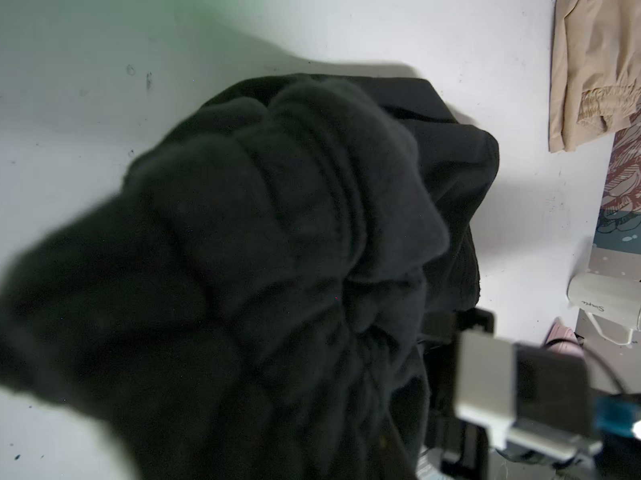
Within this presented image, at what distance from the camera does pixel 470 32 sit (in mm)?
297

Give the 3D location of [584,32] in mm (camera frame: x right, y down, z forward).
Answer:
(384, -281, 359)

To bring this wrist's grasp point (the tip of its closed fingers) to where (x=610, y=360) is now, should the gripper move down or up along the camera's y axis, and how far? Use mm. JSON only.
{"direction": "down", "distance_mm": 215}

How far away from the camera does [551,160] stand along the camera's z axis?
426 millimetres

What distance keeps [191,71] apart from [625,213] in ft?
2.820

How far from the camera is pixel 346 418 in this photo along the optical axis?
0.237ft

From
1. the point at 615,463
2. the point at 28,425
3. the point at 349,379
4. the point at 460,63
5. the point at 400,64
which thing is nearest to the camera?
the point at 349,379

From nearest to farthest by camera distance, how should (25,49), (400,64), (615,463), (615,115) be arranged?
(615,463) < (25,49) < (400,64) < (615,115)

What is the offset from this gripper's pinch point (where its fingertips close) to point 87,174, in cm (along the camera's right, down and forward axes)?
(-15.0, -8.7, 8.3)

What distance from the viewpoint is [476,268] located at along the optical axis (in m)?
0.356

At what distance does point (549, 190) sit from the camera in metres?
0.441

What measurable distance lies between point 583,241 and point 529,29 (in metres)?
0.438

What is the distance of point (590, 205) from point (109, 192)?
0.787m

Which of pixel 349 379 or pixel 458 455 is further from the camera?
pixel 458 455

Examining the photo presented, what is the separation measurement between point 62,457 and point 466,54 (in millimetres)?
497

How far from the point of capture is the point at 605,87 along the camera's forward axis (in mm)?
388

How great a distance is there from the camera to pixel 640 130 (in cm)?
53.2

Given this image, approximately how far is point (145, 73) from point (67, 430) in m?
0.230

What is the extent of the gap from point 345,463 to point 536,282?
570 millimetres

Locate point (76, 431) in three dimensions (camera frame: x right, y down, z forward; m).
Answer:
(-0.168, 0.124, 0.202)

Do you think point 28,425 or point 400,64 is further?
point 400,64

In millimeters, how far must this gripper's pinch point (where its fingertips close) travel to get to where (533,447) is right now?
90

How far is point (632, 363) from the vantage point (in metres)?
0.557

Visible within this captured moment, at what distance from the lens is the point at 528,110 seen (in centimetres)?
37.5

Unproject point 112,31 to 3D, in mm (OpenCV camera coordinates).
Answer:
(-125, -118, 170)

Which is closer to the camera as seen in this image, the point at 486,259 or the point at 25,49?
the point at 25,49

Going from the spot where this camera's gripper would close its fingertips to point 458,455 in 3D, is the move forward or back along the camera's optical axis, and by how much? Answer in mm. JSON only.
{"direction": "forward", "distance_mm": 65}
